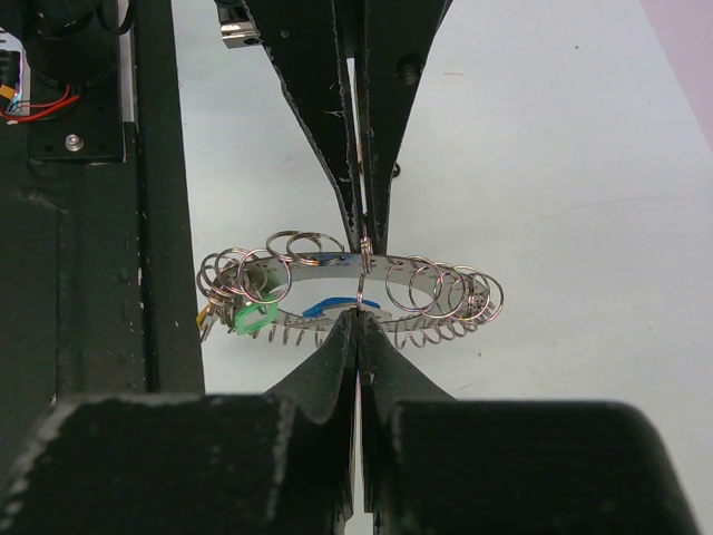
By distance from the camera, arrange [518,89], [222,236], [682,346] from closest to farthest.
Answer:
[222,236], [682,346], [518,89]

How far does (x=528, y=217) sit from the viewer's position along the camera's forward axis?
483 mm

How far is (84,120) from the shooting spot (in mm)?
382

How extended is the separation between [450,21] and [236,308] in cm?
51.6

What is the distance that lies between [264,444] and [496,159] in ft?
1.685

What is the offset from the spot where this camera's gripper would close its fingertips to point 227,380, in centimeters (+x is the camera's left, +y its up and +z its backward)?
(10.6, -7.2, -19.9)

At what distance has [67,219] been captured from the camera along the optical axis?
354mm

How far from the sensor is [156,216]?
38.1cm

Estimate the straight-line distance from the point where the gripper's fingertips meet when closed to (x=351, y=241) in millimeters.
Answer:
35

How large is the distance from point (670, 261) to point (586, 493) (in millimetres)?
598

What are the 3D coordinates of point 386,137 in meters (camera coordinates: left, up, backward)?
(-0.008, 0.042, -0.137)

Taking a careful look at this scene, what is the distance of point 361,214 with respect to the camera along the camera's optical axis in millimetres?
160

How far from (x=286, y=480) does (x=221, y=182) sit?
0.402m

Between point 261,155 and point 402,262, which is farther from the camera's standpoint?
point 261,155

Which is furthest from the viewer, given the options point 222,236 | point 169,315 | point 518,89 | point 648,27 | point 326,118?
point 648,27

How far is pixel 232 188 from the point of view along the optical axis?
1.331 ft

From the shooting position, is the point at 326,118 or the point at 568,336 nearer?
the point at 326,118

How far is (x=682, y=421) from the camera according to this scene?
0.437 metres

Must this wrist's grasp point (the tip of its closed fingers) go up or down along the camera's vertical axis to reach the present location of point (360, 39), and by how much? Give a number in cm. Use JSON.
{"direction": "up", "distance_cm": 8.0}

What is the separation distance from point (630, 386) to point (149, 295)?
46.5 cm

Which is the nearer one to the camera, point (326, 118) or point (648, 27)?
point (326, 118)

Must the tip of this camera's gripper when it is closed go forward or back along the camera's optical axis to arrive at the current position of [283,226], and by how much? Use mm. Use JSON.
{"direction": "forward", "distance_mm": 256}

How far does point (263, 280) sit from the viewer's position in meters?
0.195

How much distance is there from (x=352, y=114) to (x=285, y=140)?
12.75 inches

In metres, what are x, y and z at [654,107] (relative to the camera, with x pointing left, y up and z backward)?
(-0.412, 0.229, -0.605)

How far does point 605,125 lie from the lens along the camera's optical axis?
567mm

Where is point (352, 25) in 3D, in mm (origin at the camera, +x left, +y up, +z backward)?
(2, 66, -116)
